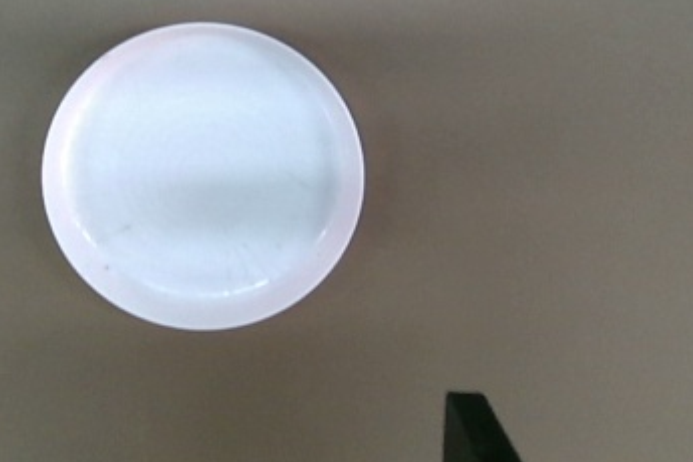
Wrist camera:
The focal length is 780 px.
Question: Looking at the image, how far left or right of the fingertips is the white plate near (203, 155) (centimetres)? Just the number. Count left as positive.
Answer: 2.8

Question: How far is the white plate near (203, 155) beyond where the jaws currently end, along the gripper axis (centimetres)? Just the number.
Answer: 29.7

